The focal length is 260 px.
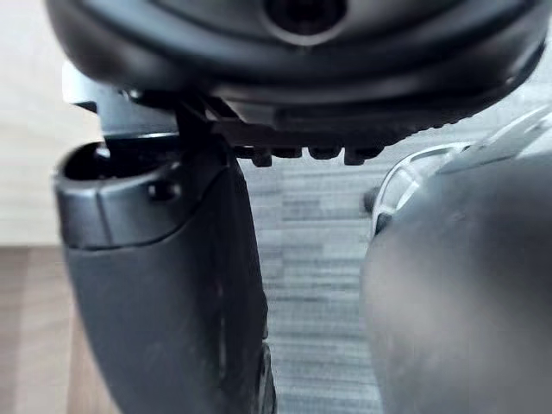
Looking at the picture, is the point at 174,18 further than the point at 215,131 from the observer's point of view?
No

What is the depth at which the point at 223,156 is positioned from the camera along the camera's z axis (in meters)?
0.07

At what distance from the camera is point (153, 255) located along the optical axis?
0.05 metres

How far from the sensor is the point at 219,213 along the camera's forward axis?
6.1cm

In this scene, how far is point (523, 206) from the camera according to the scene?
84 mm

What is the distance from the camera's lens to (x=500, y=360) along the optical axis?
0.288 ft

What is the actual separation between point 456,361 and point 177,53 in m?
0.13

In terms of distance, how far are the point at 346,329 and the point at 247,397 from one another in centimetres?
54.0

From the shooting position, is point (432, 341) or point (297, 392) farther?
point (297, 392)

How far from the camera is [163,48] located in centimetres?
4.2

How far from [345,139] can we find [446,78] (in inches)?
1.20

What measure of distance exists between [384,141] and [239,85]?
5.1 cm

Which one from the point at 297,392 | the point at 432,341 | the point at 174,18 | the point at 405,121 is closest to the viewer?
the point at 174,18

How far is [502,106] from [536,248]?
0.67m

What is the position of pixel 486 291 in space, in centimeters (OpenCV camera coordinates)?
(5.9, 2.3, 7.5)

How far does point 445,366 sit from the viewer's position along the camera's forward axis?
10.5cm

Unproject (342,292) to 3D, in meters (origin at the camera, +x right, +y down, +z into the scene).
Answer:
(0.133, 0.177, 0.567)

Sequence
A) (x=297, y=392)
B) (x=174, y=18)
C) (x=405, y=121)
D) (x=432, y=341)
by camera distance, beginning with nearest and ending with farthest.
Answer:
(x=174, y=18)
(x=405, y=121)
(x=432, y=341)
(x=297, y=392)

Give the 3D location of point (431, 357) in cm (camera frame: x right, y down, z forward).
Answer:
(6.2, 6.0, 10.8)

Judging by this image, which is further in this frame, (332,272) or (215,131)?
(332,272)

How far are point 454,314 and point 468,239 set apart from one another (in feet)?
0.09

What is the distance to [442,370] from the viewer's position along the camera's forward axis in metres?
0.11

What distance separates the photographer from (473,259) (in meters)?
0.08
